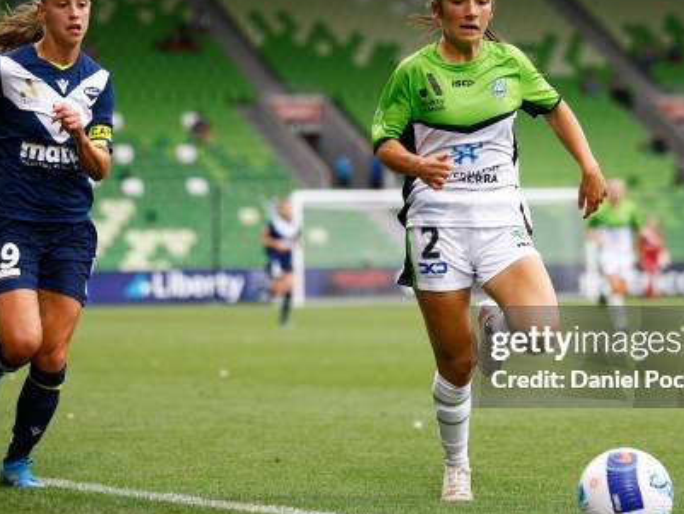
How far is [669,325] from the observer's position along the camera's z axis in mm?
47119

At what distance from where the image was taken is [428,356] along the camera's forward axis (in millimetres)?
43091

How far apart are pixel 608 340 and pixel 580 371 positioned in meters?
1.75

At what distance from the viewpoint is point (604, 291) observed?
51186mm

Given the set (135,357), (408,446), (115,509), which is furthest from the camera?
(135,357)

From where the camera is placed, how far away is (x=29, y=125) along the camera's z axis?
17.5m

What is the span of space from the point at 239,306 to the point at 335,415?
170 ft

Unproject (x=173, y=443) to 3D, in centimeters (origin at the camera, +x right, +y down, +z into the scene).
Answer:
(-111, 122, 2300)

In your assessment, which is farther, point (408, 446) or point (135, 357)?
point (135, 357)

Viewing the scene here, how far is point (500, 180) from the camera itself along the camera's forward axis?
17.1m

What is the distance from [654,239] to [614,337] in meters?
33.3

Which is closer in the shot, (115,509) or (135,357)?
(115,509)

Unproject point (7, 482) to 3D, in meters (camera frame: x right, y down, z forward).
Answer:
(-1.71, 1.15, 17.93)

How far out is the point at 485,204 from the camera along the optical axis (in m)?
17.0

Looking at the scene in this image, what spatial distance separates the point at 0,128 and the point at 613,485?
4713 millimetres

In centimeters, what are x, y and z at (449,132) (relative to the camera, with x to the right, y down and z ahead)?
(52, -60, 1695)

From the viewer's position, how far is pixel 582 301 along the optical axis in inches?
3101

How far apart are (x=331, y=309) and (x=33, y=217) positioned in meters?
57.9

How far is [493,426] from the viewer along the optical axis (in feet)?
85.3

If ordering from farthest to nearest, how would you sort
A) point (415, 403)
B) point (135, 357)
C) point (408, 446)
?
point (135, 357), point (415, 403), point (408, 446)

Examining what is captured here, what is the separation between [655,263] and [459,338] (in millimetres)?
52705

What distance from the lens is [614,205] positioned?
50.8m

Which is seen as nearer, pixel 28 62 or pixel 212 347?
pixel 28 62
